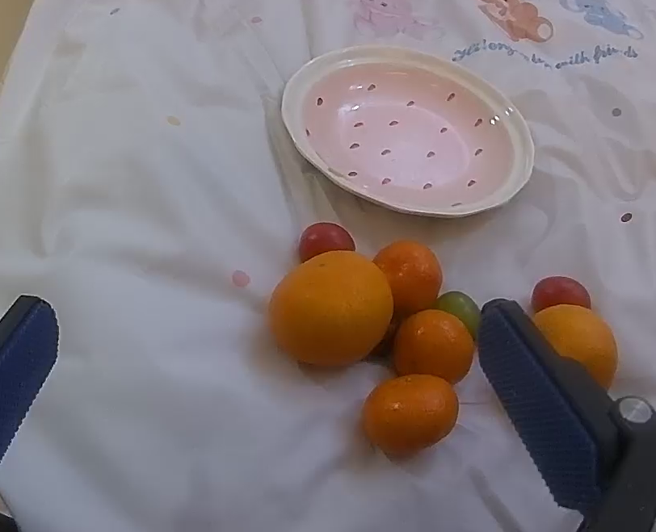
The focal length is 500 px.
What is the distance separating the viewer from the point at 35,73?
355 millimetres

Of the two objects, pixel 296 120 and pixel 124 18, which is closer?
pixel 296 120

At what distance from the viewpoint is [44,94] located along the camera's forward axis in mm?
342

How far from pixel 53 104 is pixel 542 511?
16.74 inches

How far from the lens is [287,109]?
0.347 m

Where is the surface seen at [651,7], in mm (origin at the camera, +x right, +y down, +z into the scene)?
(517, -354, 571)

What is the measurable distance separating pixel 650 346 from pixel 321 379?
20.7 centimetres

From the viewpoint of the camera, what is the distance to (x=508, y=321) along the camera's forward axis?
102mm

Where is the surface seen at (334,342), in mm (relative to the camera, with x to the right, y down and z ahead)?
(4, 37, 236)

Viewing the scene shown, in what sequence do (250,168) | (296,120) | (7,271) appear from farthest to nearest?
1. (296,120)
2. (250,168)
3. (7,271)

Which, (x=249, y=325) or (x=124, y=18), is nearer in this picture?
(x=249, y=325)

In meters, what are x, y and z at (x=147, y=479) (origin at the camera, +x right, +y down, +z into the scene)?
(-0.078, 0.102, 0.204)

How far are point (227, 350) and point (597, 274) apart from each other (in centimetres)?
23.9

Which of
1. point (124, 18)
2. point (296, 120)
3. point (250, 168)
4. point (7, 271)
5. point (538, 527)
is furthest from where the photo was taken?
point (124, 18)

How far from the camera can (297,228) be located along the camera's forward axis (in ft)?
1.004

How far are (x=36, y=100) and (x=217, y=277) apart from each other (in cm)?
23.4

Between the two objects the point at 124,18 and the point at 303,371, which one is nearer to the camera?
the point at 303,371

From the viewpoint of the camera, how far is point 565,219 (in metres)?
0.337

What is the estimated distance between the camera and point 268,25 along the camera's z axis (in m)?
0.424

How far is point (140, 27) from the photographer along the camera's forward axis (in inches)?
15.09

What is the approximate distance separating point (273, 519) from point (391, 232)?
189 mm

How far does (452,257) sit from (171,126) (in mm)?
208

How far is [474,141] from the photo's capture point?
0.391m
